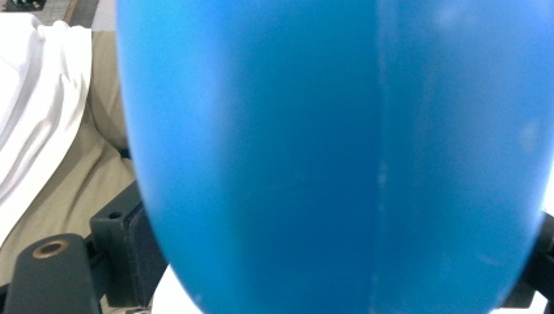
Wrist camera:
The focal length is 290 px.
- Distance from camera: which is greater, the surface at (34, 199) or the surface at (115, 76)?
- The surface at (115, 76).
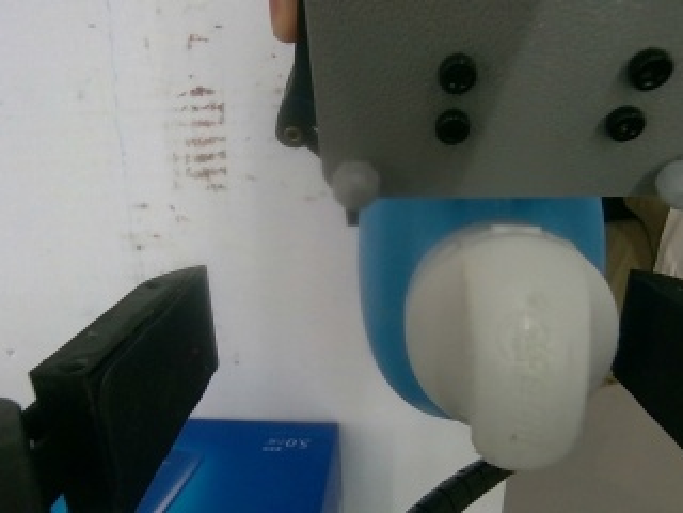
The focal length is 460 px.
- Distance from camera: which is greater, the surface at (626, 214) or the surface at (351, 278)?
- The surface at (626, 214).
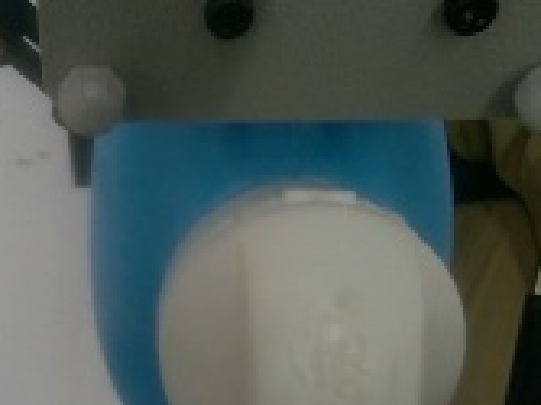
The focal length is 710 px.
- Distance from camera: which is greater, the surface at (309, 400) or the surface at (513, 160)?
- The surface at (513, 160).
